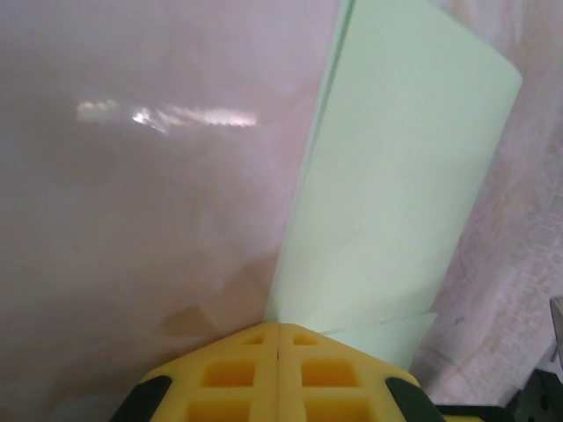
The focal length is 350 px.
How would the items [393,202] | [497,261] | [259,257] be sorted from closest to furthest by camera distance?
[259,257]
[393,202]
[497,261]

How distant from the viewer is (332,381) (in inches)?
2.86

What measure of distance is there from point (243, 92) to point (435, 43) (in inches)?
2.61

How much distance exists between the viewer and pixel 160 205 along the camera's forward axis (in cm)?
6.3

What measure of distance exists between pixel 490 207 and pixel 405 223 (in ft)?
0.28

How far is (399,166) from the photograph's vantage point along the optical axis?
104 mm

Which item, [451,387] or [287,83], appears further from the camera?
[451,387]

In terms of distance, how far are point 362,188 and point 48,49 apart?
0.08 meters

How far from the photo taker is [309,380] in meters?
0.07

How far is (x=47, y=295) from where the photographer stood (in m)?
0.06

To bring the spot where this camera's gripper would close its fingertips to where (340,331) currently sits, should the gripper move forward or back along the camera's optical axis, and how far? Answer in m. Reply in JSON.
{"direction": "forward", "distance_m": 0.020}

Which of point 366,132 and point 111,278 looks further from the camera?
point 366,132

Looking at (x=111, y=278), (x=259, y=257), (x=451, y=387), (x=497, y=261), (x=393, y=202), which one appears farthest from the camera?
(x=451, y=387)

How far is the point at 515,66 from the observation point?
141 millimetres

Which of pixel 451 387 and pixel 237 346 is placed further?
pixel 451 387

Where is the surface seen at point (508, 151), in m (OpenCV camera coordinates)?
(0.112, -0.030, 0.165)

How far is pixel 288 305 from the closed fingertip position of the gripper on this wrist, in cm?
1.0

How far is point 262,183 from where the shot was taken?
3.01 inches

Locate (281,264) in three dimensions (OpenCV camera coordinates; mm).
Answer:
(1, 13, 88)

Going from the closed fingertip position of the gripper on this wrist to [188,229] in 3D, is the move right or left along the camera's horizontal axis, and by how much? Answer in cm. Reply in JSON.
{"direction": "left", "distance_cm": 1.8}

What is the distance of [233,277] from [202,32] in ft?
0.16

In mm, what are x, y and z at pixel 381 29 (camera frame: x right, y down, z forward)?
(26, -45, 84)

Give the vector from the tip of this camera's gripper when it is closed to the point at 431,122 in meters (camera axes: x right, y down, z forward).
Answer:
(0.048, -0.063, 0.013)

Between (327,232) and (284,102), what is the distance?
3.8cm

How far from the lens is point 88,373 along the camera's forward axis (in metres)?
0.06

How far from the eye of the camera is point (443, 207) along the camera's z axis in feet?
0.42

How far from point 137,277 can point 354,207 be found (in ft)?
0.20
